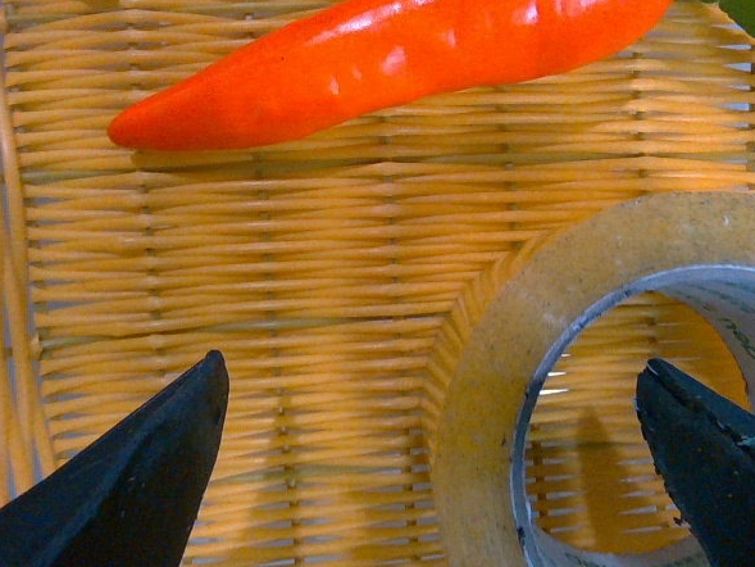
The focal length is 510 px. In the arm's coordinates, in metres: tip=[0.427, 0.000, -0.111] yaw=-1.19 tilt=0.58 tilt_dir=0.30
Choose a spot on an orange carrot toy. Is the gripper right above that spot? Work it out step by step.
Orange carrot toy: pixel (468, 18)
Going straight down, the gripper lands at: (420, 368)
Gap right in the picture ≈ 0.010 m
Gap up in the picture ≈ 0.078 m
Picture right, in the arm's axes = (cos(yaw), sin(yaw)) = (cos(-1.19), sin(-1.19)) = (0.372, -0.928)
Picture up, in the arm's axes = (-sin(yaw), cos(yaw)) = (0.928, 0.372)
Move = gap right × picture right + gap up × picture up = 0.010 × (0.372, -0.928) + 0.078 × (0.928, 0.372) = (0.076, 0.020) m
New position = tip + move = (0.427, 0.000) + (0.076, 0.020) = (0.503, 0.020) m
Distance to move = √(0.076² + 0.020²) = 0.079 m
Lined up (within 0.02 m)? 0.079 ≥ 0.02, so no
